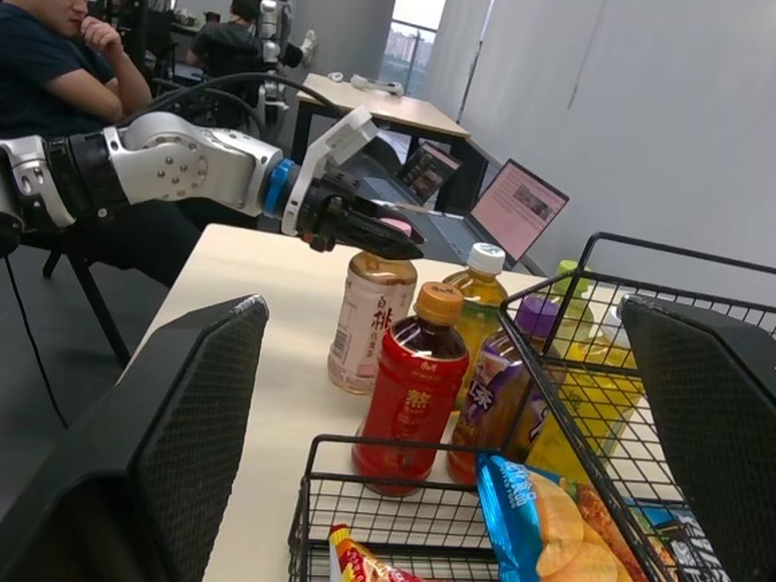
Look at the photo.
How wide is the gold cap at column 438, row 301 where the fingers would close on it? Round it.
3 centimeters
